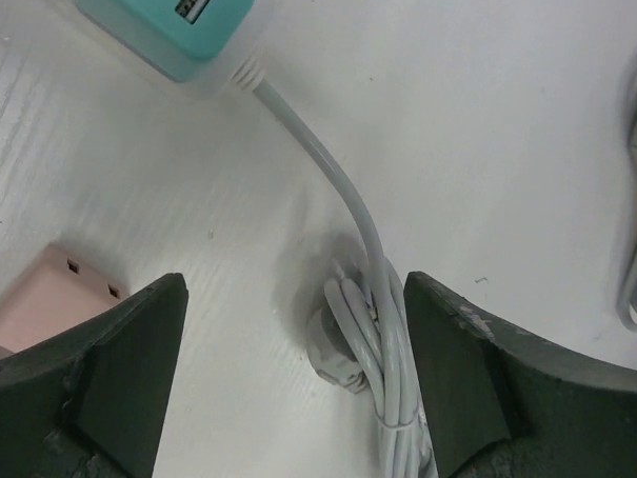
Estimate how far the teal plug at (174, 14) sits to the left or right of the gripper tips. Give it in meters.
0.027 to the left
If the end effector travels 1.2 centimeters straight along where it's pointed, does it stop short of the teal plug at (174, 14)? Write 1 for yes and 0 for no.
1
